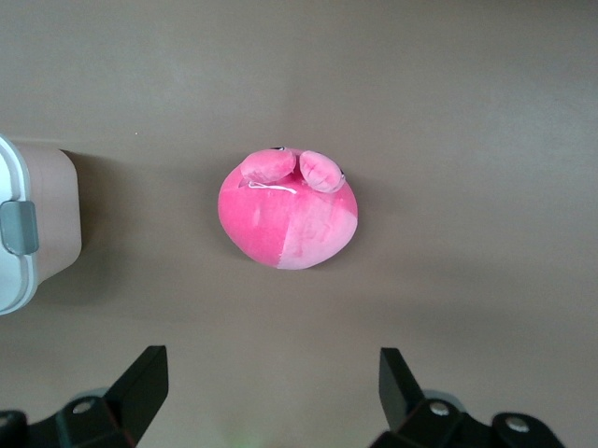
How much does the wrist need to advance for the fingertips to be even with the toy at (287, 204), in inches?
10.6
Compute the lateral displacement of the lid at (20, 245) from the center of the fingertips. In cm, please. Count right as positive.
-32.9
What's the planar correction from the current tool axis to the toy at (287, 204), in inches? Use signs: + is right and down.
[-0.1, -2.1]
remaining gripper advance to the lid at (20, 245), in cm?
27.7
